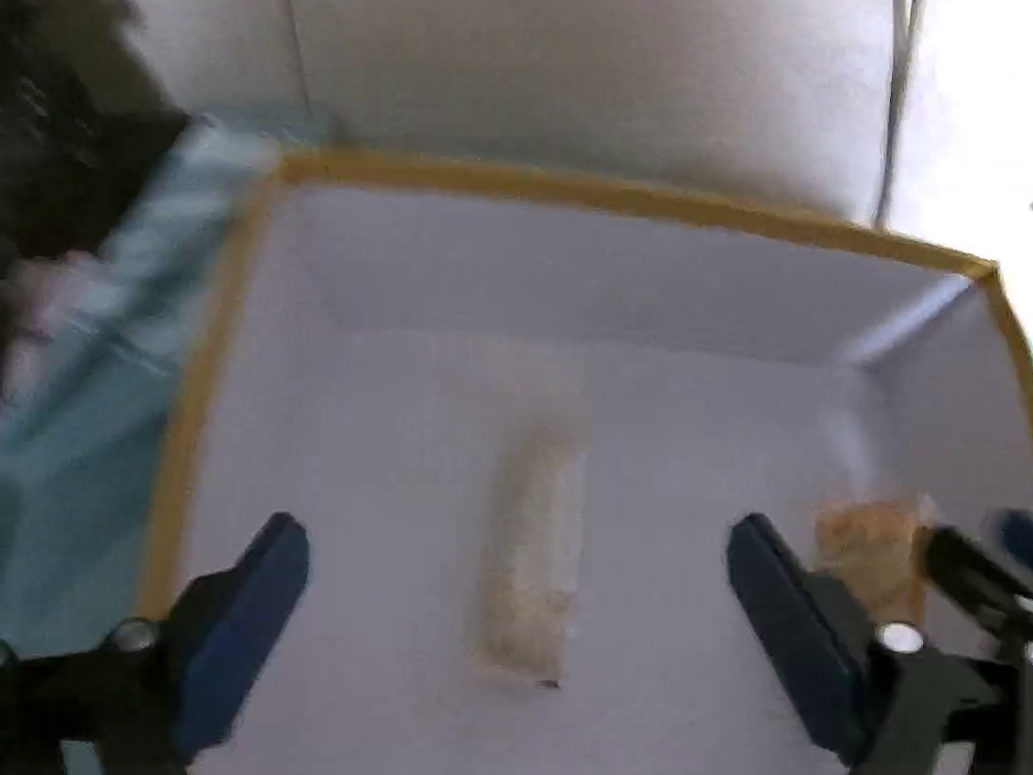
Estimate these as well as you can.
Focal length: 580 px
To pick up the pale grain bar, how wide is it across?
4.2 cm.
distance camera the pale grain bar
24.7 cm.
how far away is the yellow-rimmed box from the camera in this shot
15.2 cm.
